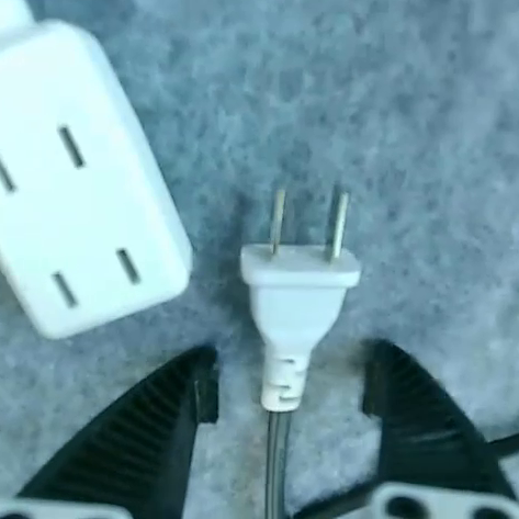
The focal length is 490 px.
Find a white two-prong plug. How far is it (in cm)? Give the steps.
Pixel: (300, 283)
Opposite edges: (251, 306), (345, 291)
Size in the image = √((345 − 251)² + (306 − 291)²) = 95 px
Real size ≈ 1.9 cm
Distance = focal length × real size / size in the image = 490 × 1.9 / 95 = 9.8 cm
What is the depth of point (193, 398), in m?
0.106
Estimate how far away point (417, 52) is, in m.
0.096
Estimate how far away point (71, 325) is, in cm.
8.9
